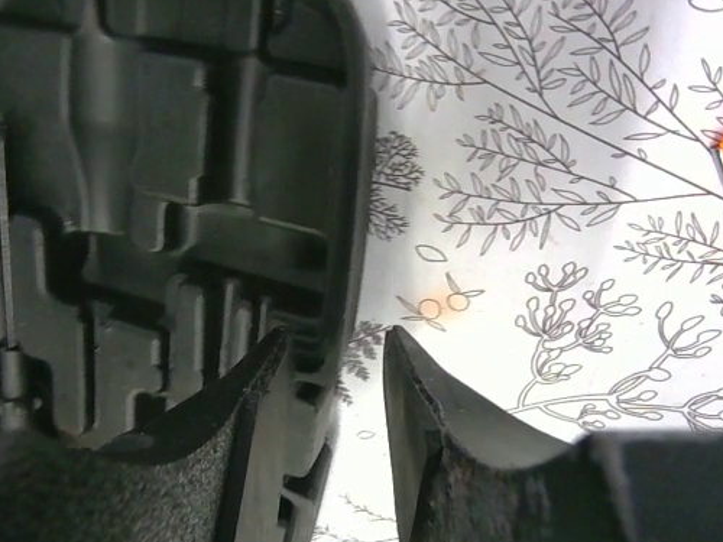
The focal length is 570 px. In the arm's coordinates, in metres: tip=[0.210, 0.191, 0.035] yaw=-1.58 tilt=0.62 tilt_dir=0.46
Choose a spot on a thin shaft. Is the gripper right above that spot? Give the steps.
Thin shaft: pixel (3, 204)
Where the gripper would land: (347, 328)
Error right in the picture ≈ -0.116 m
Error up in the picture ≈ 0.028 m
Picture right, in the arm's axes = (cos(yaw), sin(yaw)) = (cos(-1.58), sin(-1.58)) = (-0.009, -1.000)
Picture up, in the arm's axes = (-sin(yaw), cos(yaw)) = (1.000, -0.009)
Move = error right × picture right + error up × picture up = -0.116 × (-0.009, -1.000) + 0.028 × (1.000, -0.009) = (0.029, 0.116) m
Target = tip + move = (0.210, 0.191) + (0.029, 0.116) = (0.239, 0.307) m
Distance to move = √(0.029² + 0.116²) = 0.120 m
Lined up (within 0.02 m)? 0.120 ≥ 0.02, so no
